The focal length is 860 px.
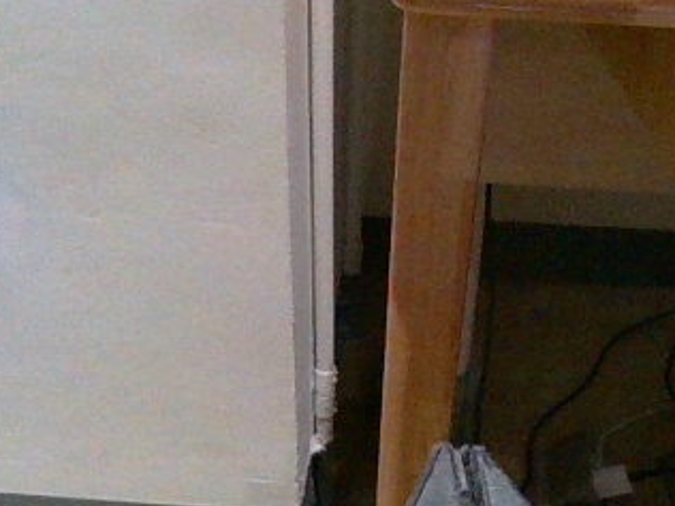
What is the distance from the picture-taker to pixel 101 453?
0.90 m

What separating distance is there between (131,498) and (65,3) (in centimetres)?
53.0

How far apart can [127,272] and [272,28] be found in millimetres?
264

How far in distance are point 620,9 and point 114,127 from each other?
0.49 meters

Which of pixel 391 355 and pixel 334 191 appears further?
pixel 334 191

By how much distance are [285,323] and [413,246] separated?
0.41 meters

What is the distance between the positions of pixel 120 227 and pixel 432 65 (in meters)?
0.47

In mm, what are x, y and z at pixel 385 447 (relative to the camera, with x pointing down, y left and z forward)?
(109, -27, 474)

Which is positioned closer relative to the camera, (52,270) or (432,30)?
(432,30)

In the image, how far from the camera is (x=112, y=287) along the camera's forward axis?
0.80m

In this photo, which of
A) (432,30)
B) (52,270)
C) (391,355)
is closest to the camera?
(432,30)

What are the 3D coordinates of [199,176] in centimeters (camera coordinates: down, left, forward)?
(-6.5, 11.6, 73.6)

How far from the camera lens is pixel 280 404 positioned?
854 mm

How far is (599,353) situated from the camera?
53.59 inches

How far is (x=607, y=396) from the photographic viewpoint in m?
1.27

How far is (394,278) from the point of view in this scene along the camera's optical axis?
1.373 ft

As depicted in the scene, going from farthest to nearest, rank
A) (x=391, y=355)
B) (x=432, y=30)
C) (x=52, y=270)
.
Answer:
(x=52, y=270) → (x=391, y=355) → (x=432, y=30)

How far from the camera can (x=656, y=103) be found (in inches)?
16.32

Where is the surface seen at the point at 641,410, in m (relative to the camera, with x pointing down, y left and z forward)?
(0.235, -0.453, 1.235)

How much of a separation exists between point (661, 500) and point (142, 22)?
0.86 meters

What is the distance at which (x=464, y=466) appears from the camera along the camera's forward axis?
0.301 ft

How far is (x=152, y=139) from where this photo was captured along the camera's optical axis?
722mm

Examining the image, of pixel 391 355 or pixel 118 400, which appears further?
pixel 118 400
